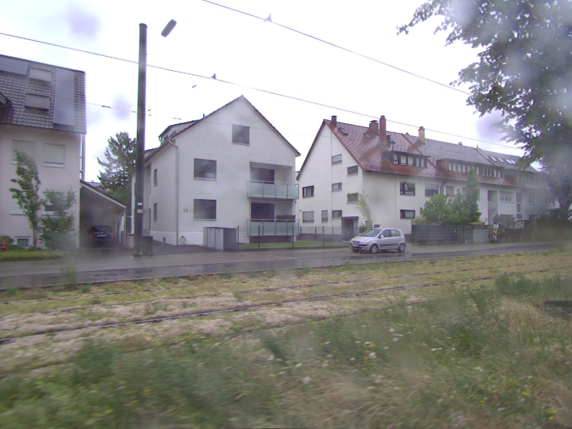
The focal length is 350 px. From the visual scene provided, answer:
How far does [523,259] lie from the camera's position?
1668 centimetres

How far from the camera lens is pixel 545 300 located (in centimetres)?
564

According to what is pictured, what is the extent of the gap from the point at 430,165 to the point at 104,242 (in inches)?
1299

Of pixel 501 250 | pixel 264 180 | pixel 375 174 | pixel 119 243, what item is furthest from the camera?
pixel 375 174

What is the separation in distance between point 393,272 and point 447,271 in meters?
1.98

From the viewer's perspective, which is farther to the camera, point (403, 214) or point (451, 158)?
point (451, 158)

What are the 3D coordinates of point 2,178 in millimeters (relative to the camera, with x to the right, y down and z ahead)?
(-15402, -1857, 18619)

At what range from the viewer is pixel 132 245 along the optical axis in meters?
20.5

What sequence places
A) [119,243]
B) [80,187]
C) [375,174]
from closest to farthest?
[80,187]
[119,243]
[375,174]

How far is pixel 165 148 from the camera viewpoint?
26147mm

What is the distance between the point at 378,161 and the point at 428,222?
7.59 m

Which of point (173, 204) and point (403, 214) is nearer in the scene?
point (173, 204)

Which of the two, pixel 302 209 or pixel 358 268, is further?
pixel 302 209

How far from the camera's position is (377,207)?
3389 centimetres

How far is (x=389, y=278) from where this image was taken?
10.4 metres

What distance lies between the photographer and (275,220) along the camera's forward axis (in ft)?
90.5

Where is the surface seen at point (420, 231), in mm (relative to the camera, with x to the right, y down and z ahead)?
(11264, 1381, 29908)

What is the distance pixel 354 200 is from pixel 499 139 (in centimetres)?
2801

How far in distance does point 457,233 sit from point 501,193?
719 inches

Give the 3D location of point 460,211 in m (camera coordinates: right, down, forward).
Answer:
(16.61, -0.31, 34.15)

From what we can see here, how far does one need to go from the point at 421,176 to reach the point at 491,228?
8.13 meters

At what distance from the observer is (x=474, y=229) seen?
111 feet

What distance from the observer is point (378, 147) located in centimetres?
3710
